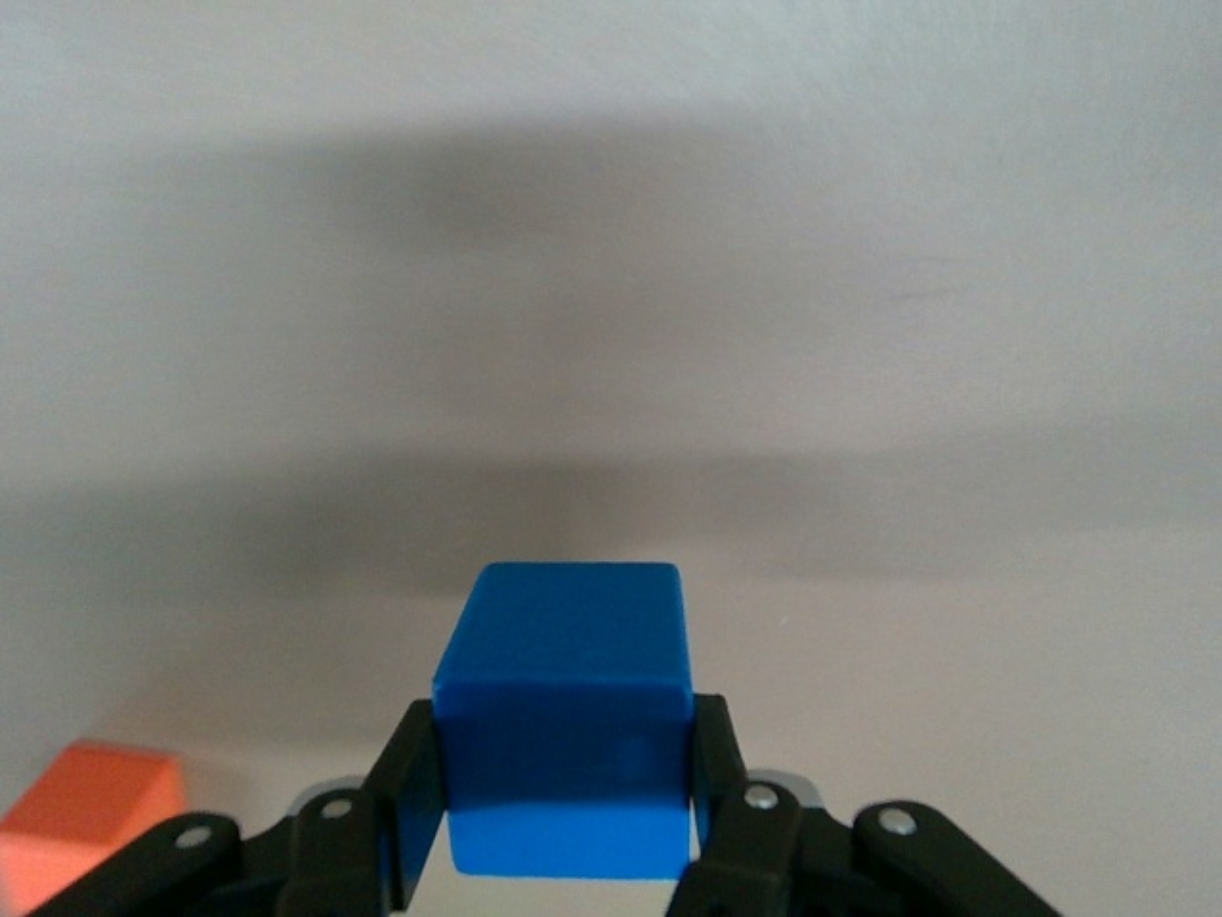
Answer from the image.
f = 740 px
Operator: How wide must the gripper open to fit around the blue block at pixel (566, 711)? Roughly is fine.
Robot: ~5 cm
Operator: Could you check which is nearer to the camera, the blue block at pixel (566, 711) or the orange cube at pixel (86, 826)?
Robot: the blue block
